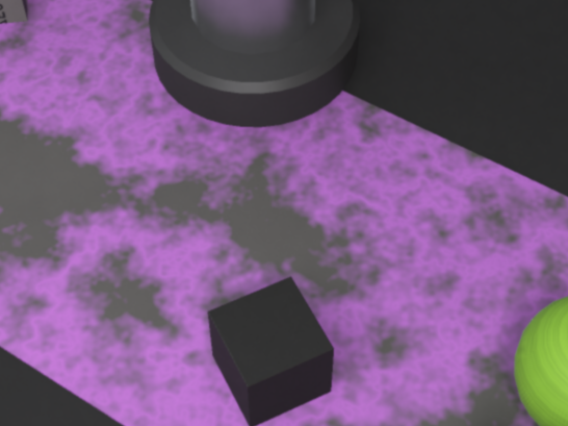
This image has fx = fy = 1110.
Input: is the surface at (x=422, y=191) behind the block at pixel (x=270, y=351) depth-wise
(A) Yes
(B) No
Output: A
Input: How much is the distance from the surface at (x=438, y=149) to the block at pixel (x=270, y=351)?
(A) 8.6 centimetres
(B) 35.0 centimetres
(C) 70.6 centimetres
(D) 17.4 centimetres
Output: D
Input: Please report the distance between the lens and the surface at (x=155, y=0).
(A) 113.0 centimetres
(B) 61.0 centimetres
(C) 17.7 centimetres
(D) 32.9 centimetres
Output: B
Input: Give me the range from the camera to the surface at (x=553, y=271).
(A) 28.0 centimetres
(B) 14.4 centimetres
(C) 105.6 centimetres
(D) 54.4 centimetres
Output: D
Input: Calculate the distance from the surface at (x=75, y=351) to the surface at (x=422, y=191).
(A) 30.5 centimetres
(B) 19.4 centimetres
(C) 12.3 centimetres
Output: B
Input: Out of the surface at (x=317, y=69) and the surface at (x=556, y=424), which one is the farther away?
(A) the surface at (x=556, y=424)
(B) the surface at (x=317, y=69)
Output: B
